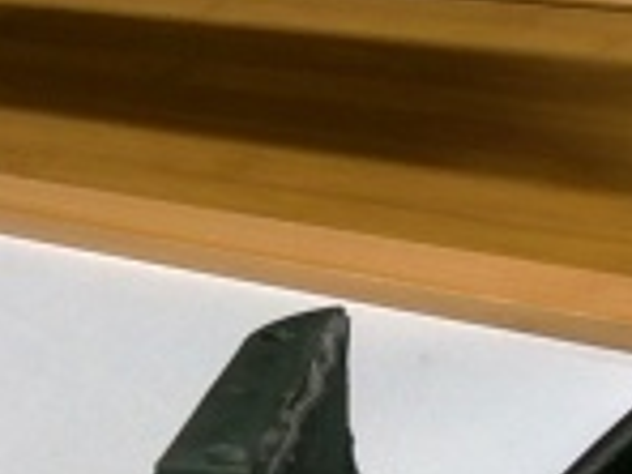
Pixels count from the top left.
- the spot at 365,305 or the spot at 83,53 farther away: the spot at 83,53
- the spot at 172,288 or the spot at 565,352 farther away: the spot at 172,288
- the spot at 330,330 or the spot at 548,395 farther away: the spot at 548,395
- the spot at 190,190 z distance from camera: 32.5 cm
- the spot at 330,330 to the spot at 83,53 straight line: 36.3 cm
